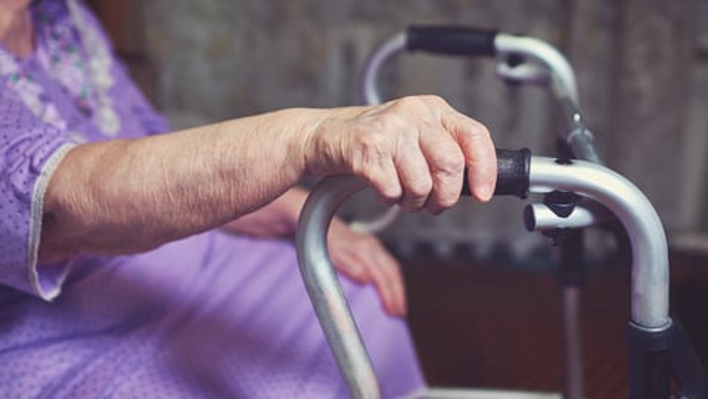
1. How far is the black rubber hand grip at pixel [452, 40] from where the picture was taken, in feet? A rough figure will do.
5 feet
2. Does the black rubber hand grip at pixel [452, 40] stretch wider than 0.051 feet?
Yep
